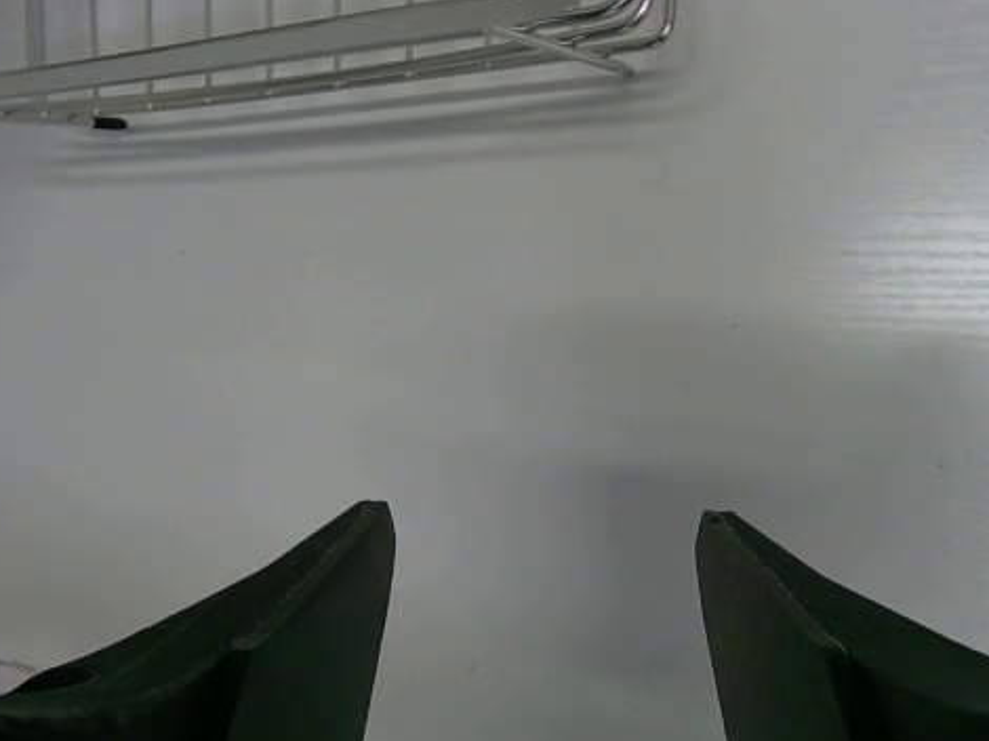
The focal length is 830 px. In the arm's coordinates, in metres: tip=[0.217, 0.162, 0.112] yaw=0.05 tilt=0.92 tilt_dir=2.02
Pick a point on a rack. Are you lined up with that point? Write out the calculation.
Rack: at (457, 19)
Going straight down, the gripper lands at: (717, 464)
Error right in the picture ≈ -0.024 m
Error up in the picture ≈ 0.099 m
Picture right, in the arm's axes = (cos(yaw), sin(yaw)) = (cos(0.05), sin(0.05)) = (0.999, 0.050)
Picture up, in the arm's axes = (-sin(yaw), cos(yaw)) = (-0.050, 0.999)
Move = error right × picture right + error up × picture up = -0.024 × (0.999, 0.050) + 0.099 × (-0.050, 0.999) = (-0.029, 0.098) m
New position = tip + move = (0.217, 0.162) + (-0.029, 0.098) = (0.188, 0.260) m
Length of the move = √((-0.029)² + 0.098²) = 0.102 m
Lined up (within 0.02 m)? 0.102 ≥ 0.02, so no
